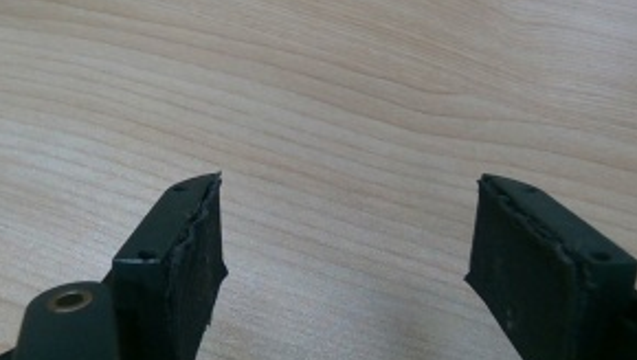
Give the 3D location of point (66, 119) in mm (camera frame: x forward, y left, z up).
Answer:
(155, 83, 20)

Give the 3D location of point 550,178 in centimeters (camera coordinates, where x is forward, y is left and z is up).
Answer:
(15.5, -7.4, 0.0)

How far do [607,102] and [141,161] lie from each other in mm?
163

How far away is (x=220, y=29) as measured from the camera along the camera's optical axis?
7.10 inches

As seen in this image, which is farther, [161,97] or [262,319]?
[161,97]

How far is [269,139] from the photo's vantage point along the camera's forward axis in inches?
6.15

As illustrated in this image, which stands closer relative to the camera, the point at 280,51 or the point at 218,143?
the point at 218,143

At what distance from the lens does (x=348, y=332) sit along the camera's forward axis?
126mm

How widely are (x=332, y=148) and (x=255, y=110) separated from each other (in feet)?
0.097

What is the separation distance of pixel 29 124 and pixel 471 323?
0.491ft

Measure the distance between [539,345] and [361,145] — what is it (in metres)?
0.089

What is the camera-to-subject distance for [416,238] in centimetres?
14.1

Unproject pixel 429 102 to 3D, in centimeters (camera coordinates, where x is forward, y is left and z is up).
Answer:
(16.8, -3.9, 2.7)

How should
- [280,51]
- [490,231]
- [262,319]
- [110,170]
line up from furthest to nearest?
1. [280,51]
2. [110,170]
3. [262,319]
4. [490,231]

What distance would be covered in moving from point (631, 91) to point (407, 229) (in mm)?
106

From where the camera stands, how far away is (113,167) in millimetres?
147

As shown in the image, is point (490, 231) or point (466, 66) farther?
point (466, 66)

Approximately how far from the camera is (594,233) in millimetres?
75

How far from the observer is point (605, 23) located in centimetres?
19.5

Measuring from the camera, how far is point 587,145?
0.532ft

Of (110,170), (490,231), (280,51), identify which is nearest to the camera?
(490,231)

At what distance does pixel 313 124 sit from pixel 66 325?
0.111 meters

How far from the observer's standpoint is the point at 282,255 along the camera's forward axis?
0.447ft
